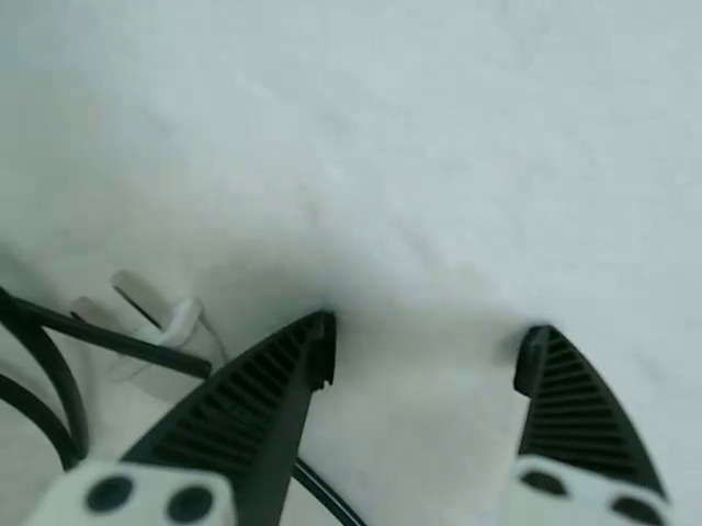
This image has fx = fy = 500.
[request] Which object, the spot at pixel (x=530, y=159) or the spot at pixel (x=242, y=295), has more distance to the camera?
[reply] The spot at pixel (x=242, y=295)
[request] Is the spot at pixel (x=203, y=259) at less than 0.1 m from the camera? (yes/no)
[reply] No
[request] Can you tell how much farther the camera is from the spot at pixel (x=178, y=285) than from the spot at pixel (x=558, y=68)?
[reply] 0.030 m
